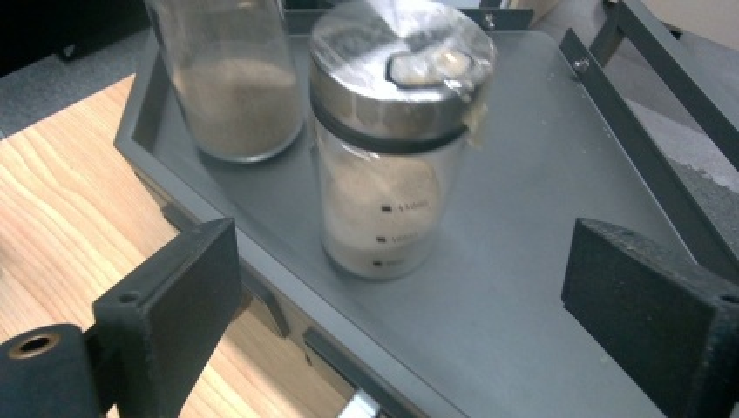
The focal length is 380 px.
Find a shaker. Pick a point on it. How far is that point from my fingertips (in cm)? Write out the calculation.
Where the fingertips would meet: at (398, 231), depth ≈ 11.2 cm
Shaker: at (403, 56), depth ≈ 10.2 cm
Forward = object depth − fingertip depth = 10.2 − 11.2 = -1.0 cm
Right of the fingertips ≈ 0.0 cm
Down from the fingertips ≈ -4.7 cm
Total distance = √(forward² + right² + down²) = √((-1.0)² + 0.0² + (-4.7)²) = 4.8 cm
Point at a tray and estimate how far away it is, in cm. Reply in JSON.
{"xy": [461, 337], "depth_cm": 16.1}
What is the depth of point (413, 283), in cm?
17.3
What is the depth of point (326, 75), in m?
0.10
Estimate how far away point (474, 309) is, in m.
0.17
